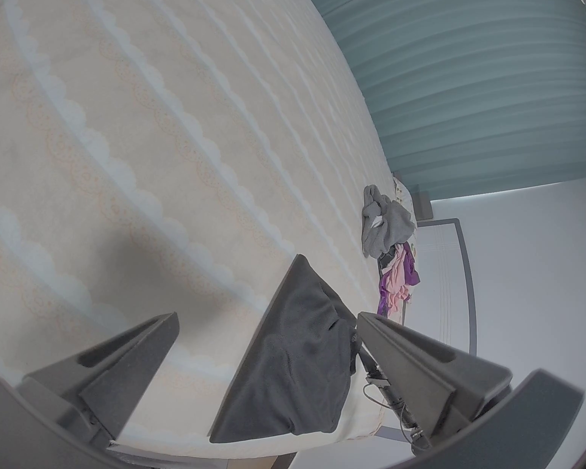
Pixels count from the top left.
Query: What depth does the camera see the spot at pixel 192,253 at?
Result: Depth: 14.3 centimeters.
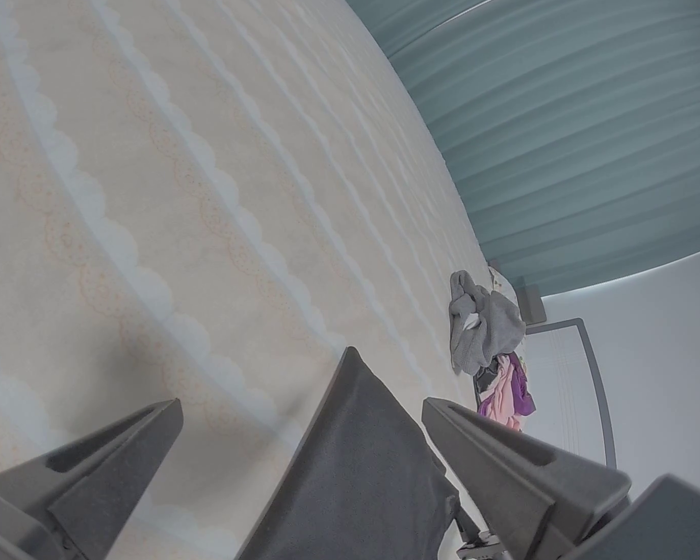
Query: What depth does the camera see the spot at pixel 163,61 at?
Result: Depth: 12.4 centimeters.
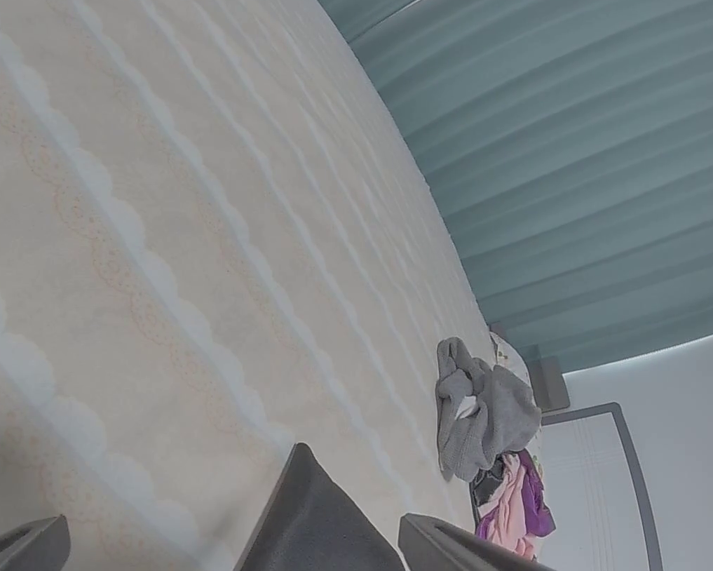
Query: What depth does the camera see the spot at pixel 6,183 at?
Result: Depth: 9.8 centimeters.
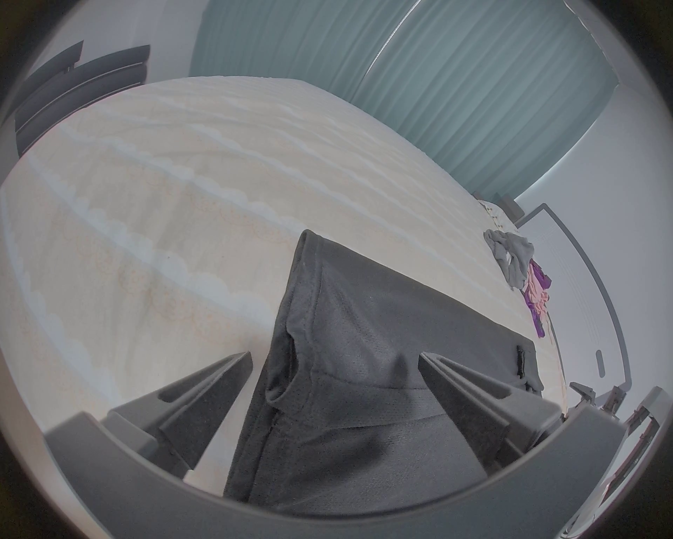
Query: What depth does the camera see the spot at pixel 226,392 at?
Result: Depth: 6.4 centimeters.
